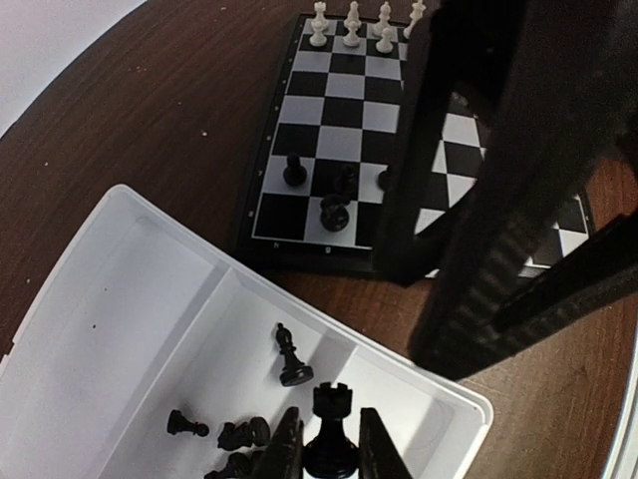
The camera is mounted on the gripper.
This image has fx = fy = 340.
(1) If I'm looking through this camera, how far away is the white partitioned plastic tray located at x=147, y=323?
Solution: 19.6 cm.
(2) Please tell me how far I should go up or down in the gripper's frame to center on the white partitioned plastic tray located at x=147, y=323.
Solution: Down by 3.8 cm.
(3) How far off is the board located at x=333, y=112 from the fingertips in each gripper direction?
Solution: Right by 0.1 cm, then up by 8.3 cm, then forward by 20.5 cm.
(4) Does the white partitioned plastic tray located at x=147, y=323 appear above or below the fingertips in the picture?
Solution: Above.
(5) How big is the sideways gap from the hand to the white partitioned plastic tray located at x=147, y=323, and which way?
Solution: Left by 12.1 cm.
